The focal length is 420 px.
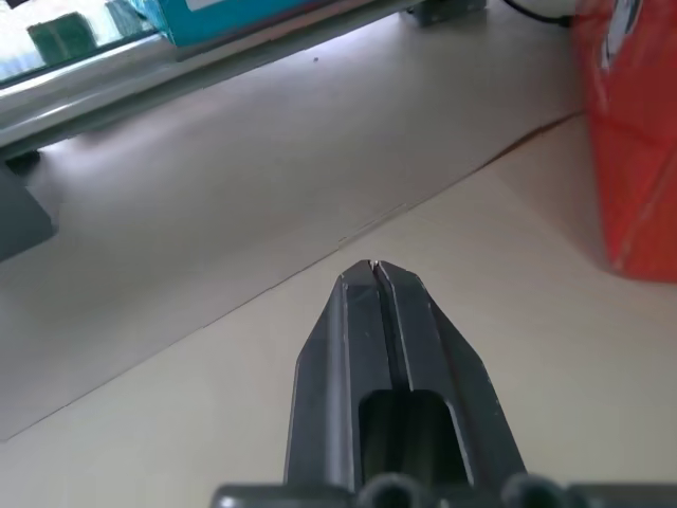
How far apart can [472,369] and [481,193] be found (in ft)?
0.442

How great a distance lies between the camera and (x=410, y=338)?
6.7cm

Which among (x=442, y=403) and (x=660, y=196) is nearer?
(x=442, y=403)

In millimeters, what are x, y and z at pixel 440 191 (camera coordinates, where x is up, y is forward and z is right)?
(29, 190, 45)

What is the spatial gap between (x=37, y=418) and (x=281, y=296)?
0.097 metres

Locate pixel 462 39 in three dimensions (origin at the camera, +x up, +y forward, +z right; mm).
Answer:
(141, 272, 80)

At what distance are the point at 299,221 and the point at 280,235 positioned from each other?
1.1 centimetres

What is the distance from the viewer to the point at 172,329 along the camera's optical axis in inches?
6.43

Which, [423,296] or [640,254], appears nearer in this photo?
[423,296]

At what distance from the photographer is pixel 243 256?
18.2 cm

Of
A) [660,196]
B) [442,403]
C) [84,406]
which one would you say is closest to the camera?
[442,403]

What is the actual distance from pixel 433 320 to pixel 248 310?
0.352 ft

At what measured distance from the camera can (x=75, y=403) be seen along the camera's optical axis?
0.489 feet

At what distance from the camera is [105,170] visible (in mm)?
247

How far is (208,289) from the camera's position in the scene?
173mm

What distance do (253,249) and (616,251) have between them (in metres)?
0.141

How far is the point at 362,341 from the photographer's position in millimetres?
68

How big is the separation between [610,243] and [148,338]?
0.178 meters

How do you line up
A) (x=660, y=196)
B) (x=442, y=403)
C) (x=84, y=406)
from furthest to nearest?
(x=84, y=406), (x=660, y=196), (x=442, y=403)

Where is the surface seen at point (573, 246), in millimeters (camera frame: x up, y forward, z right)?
(3, 161, 90)

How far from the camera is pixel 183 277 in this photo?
179 millimetres

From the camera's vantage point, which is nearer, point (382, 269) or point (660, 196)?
point (382, 269)

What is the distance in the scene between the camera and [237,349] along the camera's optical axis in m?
0.154
